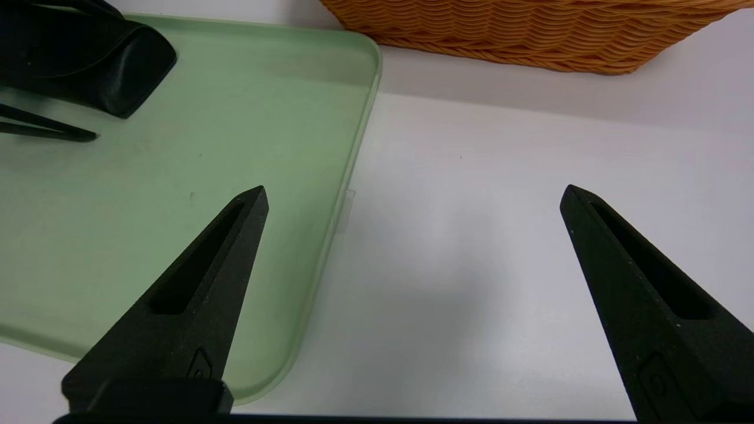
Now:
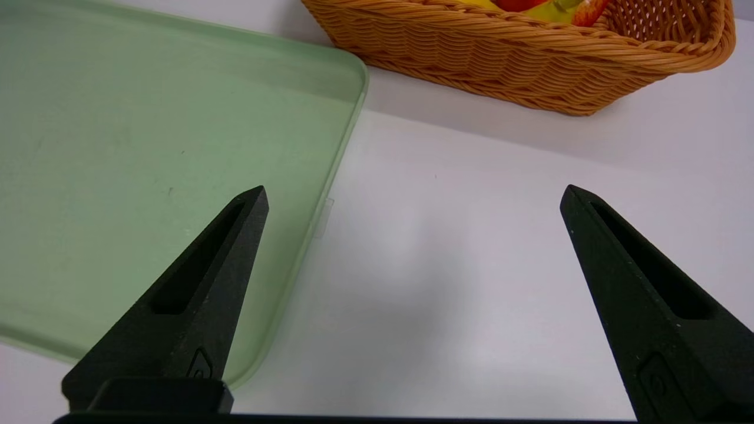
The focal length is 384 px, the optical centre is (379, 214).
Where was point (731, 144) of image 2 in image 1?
out of view
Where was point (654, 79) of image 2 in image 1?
[709, 20]
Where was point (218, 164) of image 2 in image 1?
[235, 165]
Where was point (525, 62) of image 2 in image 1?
[552, 21]
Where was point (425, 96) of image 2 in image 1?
[444, 71]
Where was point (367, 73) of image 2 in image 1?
[380, 53]
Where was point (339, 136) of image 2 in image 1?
[355, 123]
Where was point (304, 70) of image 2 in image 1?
[315, 58]
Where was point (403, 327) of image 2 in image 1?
[436, 321]
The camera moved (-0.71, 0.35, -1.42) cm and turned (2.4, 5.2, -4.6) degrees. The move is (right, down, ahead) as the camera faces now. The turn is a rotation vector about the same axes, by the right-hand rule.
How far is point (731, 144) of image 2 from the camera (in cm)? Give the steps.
Same point in image 1: out of view, so can't triangulate
Depth ≈ 29.6 cm
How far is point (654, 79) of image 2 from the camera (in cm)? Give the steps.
Same point in image 1: (709, 20)
Lens distortion: small
Corrected for the turn = (709, 20) rotated by (-2.4, -5.2, 4.6) degrees = (660, 76)
Disparity in x = 660 − 654 = 6 px, too small to triangulate
Depth ≈ 23.1 cm
